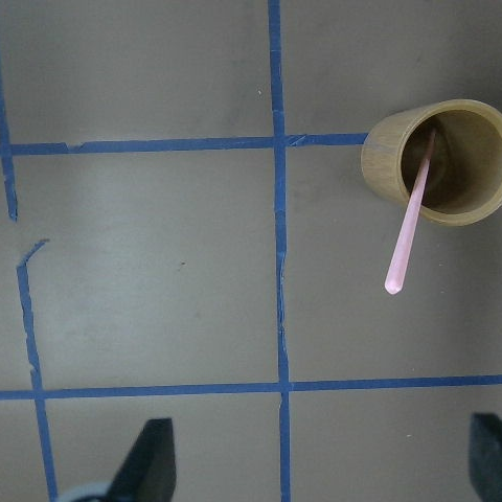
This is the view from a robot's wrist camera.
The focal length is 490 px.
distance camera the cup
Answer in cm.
It's roughly 37.8 cm from the lens.
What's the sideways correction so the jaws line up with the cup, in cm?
Something like 13.6 cm right.
